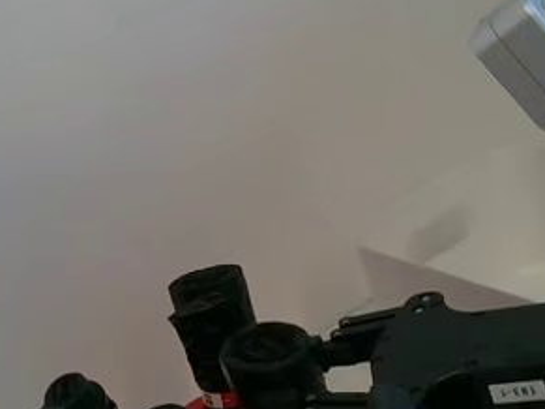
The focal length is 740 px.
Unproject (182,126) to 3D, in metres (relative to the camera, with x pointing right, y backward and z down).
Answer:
(-0.068, -0.547, -0.058)

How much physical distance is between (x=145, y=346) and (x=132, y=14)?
0.246m

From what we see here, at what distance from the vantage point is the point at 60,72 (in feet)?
1.604

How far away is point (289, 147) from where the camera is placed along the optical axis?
1.976 ft

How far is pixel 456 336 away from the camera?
309 mm

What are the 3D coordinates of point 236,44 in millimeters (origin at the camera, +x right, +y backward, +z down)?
(-28, -561, -122)

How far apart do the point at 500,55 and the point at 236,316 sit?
0.756 feet

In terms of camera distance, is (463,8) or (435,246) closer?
(435,246)

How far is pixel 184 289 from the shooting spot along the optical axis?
1.429 ft

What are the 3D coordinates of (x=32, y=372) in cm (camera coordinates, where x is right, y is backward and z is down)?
(-17.0, -51.1, 11.9)

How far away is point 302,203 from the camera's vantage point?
2.028ft

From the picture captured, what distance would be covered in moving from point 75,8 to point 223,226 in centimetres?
20.0

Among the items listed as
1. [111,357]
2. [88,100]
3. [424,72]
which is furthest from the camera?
[424,72]

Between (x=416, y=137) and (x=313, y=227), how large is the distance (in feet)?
0.431

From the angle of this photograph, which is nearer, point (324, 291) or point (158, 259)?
point (158, 259)

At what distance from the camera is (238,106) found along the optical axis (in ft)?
1.871

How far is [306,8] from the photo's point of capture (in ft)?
1.937

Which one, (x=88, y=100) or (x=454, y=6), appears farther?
(x=454, y=6)

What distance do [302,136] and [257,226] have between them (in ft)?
0.270

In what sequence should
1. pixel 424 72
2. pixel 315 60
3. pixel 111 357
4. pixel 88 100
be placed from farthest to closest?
pixel 424 72 → pixel 315 60 → pixel 111 357 → pixel 88 100

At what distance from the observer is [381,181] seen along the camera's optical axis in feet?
2.167

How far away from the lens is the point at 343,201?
641 millimetres

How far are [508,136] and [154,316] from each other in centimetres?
39.3
